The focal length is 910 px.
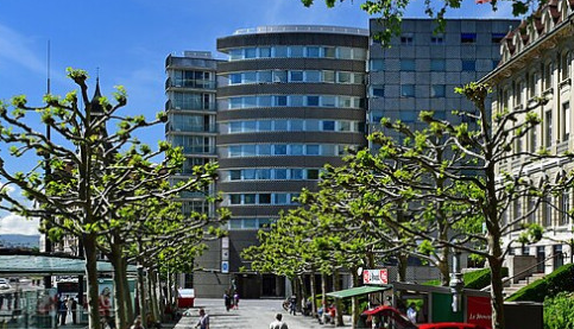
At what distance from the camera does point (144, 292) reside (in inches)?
2083

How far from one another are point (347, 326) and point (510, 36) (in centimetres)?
3404

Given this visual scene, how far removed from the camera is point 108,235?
29.5m

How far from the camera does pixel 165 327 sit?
182ft

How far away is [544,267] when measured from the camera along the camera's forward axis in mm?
54686

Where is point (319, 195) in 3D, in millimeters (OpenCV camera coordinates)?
(2049, 1945, 57205)

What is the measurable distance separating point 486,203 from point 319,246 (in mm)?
23787

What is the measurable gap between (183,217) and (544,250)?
25.8 metres

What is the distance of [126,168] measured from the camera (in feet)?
90.8

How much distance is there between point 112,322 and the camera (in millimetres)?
39371

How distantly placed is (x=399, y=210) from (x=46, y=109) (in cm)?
1719

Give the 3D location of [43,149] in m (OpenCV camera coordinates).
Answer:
(-6.46, -0.41, 25.07)

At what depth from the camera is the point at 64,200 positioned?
88.3ft

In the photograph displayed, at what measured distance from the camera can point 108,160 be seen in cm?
2610

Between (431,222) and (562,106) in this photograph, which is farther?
(562,106)

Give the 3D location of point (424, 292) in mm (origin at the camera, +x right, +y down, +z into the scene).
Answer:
(4322, 4025, 28214)

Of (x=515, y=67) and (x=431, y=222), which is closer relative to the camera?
(x=431, y=222)

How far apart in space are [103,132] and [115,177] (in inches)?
64.0

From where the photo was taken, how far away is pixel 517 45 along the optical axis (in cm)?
7278

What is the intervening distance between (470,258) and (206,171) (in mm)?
44571
